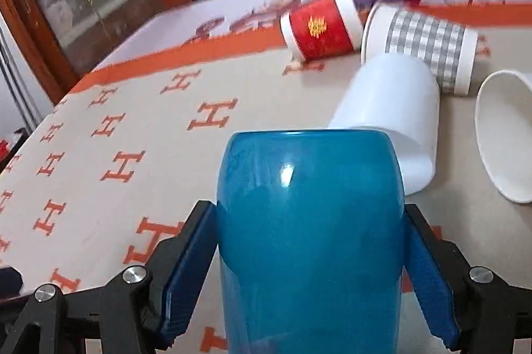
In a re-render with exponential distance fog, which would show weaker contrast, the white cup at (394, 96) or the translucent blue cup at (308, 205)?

The white cup.

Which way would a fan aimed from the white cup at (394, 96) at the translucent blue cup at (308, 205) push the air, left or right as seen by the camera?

Left.

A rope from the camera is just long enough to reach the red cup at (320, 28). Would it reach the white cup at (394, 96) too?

Yes.

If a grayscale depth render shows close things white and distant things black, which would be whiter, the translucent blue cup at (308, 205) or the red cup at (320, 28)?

The translucent blue cup.

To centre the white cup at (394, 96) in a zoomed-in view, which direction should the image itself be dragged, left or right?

Left.

